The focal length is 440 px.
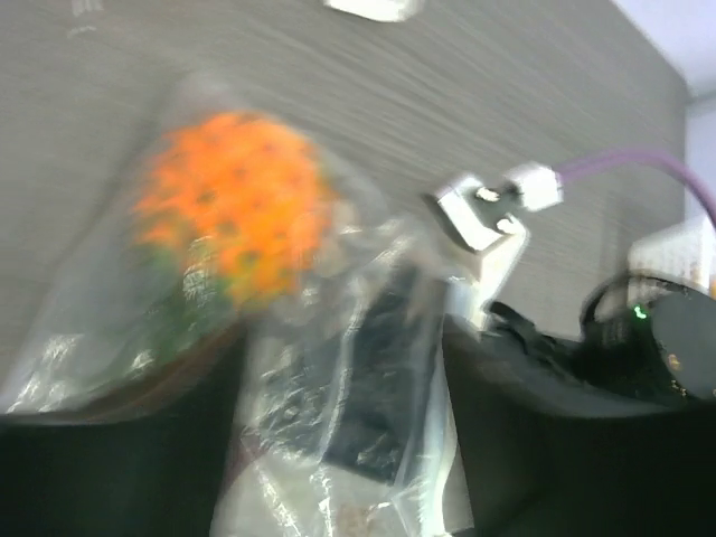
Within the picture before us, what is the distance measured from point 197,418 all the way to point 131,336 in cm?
20.0

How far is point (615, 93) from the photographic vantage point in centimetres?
62.6

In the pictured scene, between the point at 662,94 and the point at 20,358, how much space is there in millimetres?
904

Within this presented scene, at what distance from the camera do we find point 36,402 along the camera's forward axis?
23.6cm

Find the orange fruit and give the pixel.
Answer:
(231, 203)

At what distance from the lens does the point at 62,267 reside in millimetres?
247

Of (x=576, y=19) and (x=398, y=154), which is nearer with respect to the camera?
(x=398, y=154)

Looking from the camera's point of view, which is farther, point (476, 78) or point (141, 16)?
point (476, 78)

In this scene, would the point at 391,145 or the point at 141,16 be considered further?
the point at 391,145

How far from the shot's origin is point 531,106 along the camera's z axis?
20.05 inches

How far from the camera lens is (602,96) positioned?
60.3 cm

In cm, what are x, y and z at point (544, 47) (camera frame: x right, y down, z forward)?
(22.6, -27.3, 53.2)

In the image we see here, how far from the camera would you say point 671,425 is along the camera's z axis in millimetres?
44

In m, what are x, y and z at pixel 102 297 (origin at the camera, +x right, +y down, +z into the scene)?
(-0.151, 0.015, 0.257)

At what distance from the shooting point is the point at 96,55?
26.3 centimetres

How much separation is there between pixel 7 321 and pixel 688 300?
0.34m

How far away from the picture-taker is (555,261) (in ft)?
1.69

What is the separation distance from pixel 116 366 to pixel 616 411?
0.27 m
